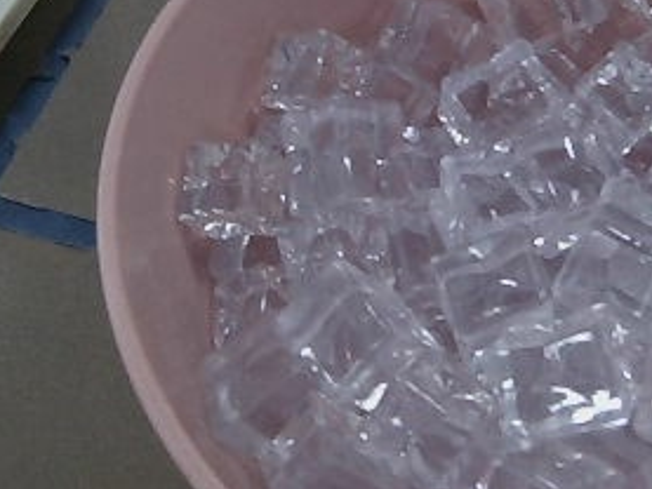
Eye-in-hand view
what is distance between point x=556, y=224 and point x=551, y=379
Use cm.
3.7 centimetres
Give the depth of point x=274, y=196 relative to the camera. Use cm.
24.0 centimetres
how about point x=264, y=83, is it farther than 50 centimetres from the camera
no
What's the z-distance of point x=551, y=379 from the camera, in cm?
21.5 centimetres
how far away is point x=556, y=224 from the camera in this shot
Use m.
0.235 metres
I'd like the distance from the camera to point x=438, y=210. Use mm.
238 millimetres
